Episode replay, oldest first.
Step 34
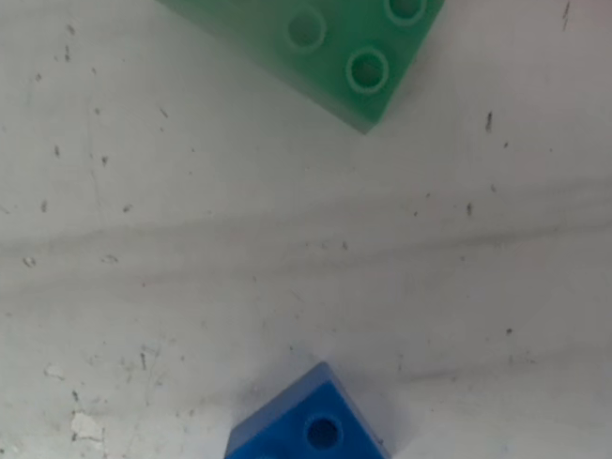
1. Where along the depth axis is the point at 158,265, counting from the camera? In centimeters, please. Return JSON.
{"answer_cm": 16.5}
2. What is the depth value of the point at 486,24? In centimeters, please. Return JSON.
{"answer_cm": 16.6}
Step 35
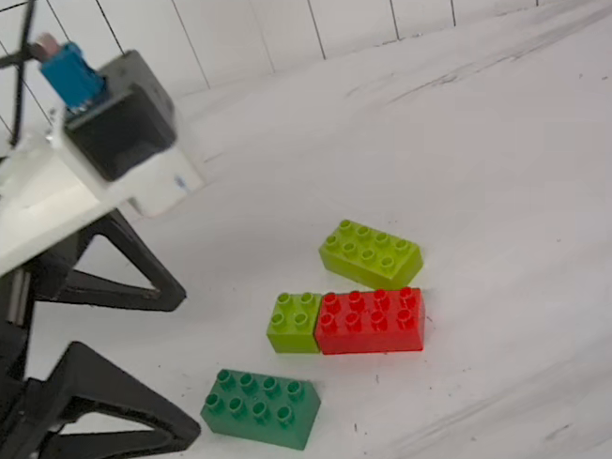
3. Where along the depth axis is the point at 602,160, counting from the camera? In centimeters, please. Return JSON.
{"answer_cm": 44.6}
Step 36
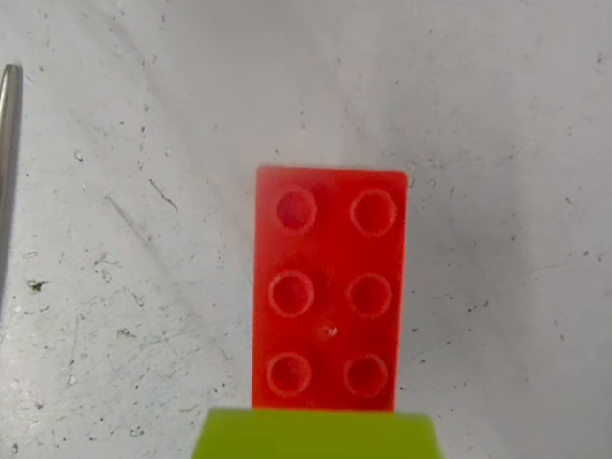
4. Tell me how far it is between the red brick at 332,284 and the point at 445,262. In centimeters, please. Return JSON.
{"answer_cm": 11.0}
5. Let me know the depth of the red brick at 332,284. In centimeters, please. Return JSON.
{"answer_cm": 13.4}
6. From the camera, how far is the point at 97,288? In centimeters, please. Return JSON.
{"answer_cm": 22.5}
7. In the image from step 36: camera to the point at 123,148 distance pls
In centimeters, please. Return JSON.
{"answer_cm": 22.0}
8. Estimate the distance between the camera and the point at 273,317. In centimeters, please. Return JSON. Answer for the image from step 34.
{"answer_cm": 16.6}
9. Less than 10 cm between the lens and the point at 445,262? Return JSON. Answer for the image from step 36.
{"answer": false}
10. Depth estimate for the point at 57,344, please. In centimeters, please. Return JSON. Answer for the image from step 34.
{"answer_cm": 16.5}
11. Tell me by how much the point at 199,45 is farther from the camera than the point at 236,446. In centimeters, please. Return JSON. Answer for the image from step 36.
{"answer_cm": 13.4}
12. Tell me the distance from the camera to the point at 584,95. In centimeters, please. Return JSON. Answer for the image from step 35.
{"answer_cm": 50.2}
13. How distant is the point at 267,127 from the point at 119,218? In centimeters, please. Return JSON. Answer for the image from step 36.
{"answer_cm": 6.0}
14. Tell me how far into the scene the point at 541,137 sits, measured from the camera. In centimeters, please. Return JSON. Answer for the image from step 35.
{"answer_cm": 48.5}
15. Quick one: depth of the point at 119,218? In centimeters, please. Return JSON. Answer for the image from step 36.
{"answer_cm": 22.3}
